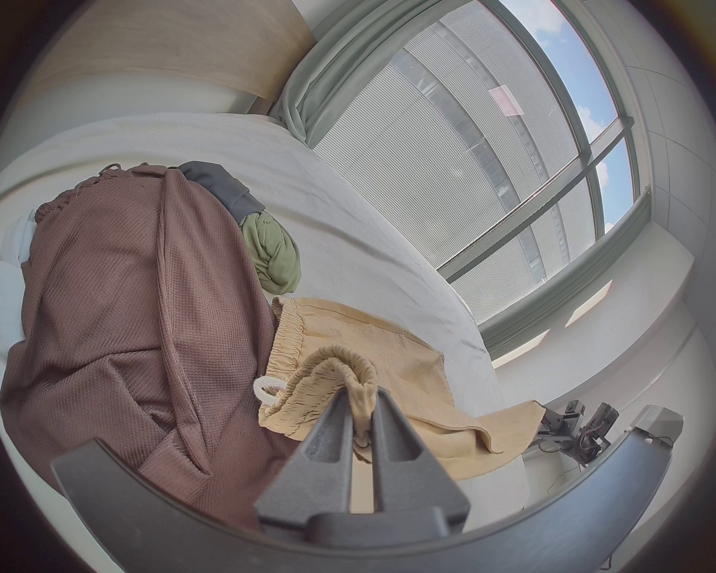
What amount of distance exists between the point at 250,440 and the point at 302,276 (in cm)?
24.3

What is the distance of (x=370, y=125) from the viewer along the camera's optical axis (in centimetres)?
90.3

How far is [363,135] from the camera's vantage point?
37.16 inches

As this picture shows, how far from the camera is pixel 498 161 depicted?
3.134 ft

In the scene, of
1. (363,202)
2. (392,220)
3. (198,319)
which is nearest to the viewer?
(198,319)

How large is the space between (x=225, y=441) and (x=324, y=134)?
4.131 feet

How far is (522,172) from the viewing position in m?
0.964

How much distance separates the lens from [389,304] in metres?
0.476

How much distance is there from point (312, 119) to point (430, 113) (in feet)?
2.171

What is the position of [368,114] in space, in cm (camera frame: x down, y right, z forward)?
(-97.1, 5.8, 86.4)

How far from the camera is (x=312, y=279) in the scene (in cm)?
33.0

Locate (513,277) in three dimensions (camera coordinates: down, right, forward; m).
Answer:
(-0.079, 1.311, 1.361)

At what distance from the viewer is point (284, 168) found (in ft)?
1.651

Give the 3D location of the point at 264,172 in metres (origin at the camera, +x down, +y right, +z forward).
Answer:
(-0.284, -0.232, 0.407)

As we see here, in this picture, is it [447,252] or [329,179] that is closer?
[329,179]

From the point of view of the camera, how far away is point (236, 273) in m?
0.199

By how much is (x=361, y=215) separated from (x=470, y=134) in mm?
931

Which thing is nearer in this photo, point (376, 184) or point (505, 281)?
point (376, 184)

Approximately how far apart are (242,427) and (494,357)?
7.573ft

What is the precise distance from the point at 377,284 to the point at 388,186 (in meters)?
0.903

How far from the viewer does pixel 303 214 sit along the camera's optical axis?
1.376ft

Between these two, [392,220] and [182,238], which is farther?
[392,220]

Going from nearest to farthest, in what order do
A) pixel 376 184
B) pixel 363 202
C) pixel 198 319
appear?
pixel 198 319 → pixel 363 202 → pixel 376 184
